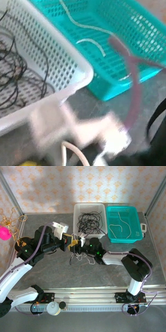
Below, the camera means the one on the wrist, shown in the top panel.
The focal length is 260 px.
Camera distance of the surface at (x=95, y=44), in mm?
about 674 mm
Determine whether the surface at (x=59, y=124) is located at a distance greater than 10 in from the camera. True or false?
false
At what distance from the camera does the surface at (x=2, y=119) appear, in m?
about 0.362 m
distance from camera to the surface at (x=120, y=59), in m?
about 0.662 m
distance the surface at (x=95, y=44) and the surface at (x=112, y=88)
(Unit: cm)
about 21.1 cm
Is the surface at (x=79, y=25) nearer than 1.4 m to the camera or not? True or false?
true
